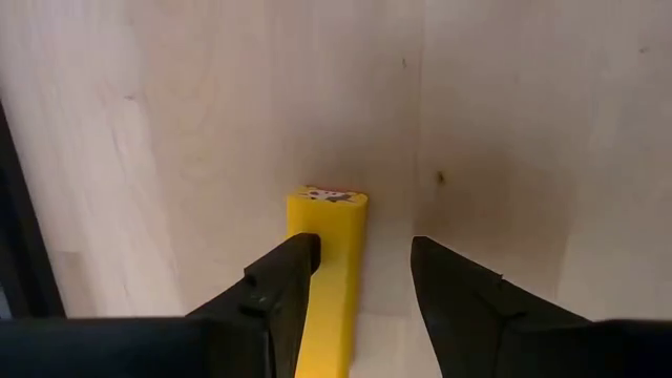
sensor-to-point column 378, row 170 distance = 3.7 inches
sensor-to-point column 209, row 102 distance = 3.7 inches
distance camera to point column 121, row 65 = 3.8 inches
point column 396, row 296 camera range = 4.1 inches
nearest to cam (point column 268, row 315|point column 455, row 96) = point column 268, row 315
3D distance between point column 209, row 102 and point column 390, row 302 = 3.2 inches
point column 390, row 302 distance to camera = 4.2 inches
spatial distance point column 378, row 170 to point column 121, row 65 = 3.1 inches
